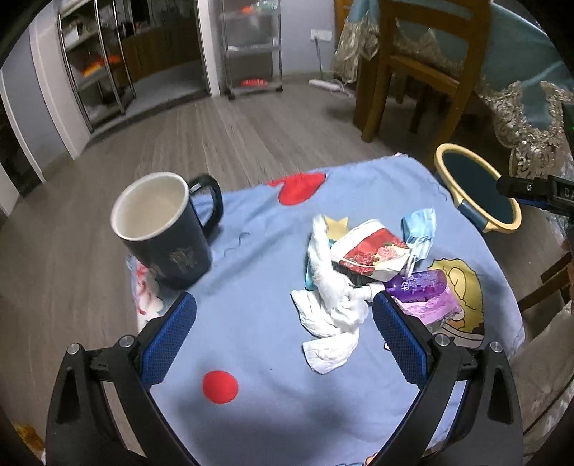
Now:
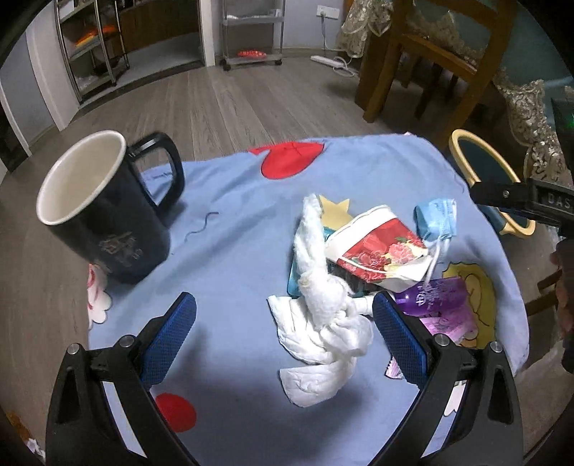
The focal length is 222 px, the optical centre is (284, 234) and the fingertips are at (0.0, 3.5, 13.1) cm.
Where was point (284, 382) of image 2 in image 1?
[306, 353]
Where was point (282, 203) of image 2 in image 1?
[296, 223]
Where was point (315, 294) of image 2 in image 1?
[325, 285]
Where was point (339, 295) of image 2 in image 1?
[342, 285]
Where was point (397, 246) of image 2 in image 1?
[384, 248]
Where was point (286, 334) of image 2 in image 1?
[306, 317]
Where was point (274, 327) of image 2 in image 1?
[296, 312]
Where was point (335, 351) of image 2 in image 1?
[342, 326]
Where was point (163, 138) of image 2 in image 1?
[208, 179]
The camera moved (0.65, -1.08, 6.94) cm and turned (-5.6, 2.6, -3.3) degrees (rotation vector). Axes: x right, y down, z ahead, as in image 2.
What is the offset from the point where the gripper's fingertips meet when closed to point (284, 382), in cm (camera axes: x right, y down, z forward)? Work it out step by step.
Same point in image 1: (306, 353)
Lens distortion: too large to triangulate
Depth: about 13.8 cm
Right of the camera: about 0.0 cm
Down from the camera: about 11.0 cm
Offset = (right, down, depth) - fingertips = (0.0, 11.0, 13.8) - (0.0, 3.5, 13.1) = (0.0, 7.5, 0.7) cm
Would closing now pinch that exact spot? no
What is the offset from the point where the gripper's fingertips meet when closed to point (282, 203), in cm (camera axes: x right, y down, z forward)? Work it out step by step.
Same point in image 1: (296, 223)
Lens distortion: small
Corrected for the turn = (296, 223) rotated by (5.6, -2.6, 3.3) degrees = (287, 202)
Disparity in x = 287 - 282 = 5 px, too small to triangulate
Depth: about 21.3 cm
Right of the camera = (x - centre x) * depth / focal length = (282 - 284) * 21.3 / 222 = -0.2 cm
Down from the camera = (y - centre y) * depth / focal length = (203 - 234) * 21.3 / 222 = -3.0 cm
Offset = (right, down, depth) - fingertips = (-0.2, -3.0, 21.3) - (0.0, 3.5, 13.1) = (-0.2, -6.5, 8.2) cm
Would closing now pinch that exact spot? no
